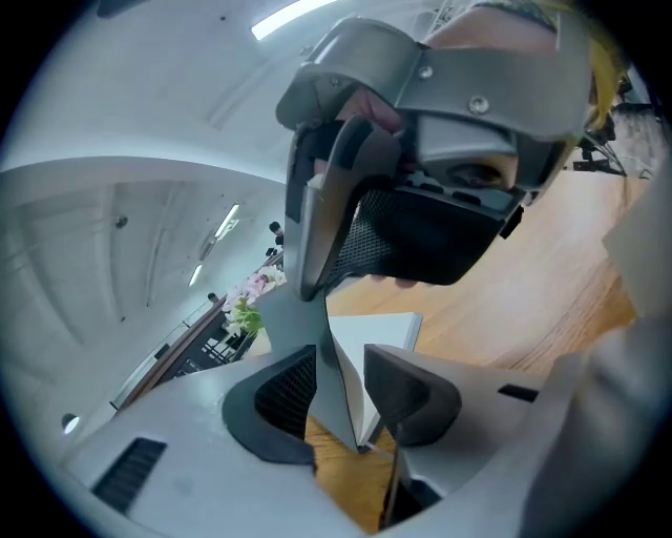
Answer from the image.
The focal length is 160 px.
| measured depth of pixel (443, 147) | 4.6 cm |
| pixel (402, 330) depth (from camera) | 17.0 cm |
| Distance (pixel (444, 253), pixel (307, 259)) | 8.6 cm |
| depth at pixel (384, 160) | 8.4 cm |
| pixel (444, 253) range from camera | 8.8 cm |
| depth of pixel (393, 271) | 10.3 cm |
